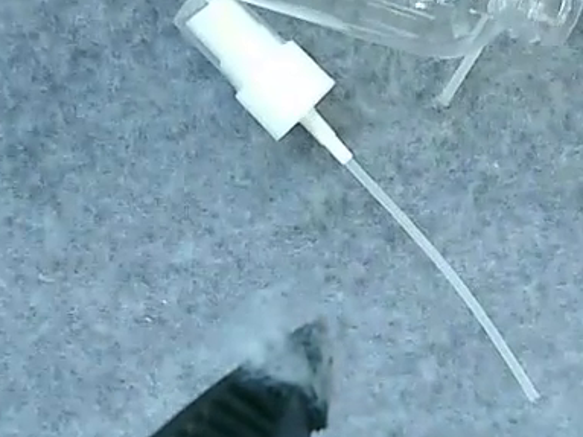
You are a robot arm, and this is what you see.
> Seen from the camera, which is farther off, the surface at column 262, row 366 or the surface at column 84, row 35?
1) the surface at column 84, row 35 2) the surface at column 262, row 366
1)
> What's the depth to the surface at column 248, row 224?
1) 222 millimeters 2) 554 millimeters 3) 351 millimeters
1)
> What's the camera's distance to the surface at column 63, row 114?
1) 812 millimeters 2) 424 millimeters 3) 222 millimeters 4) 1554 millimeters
3)
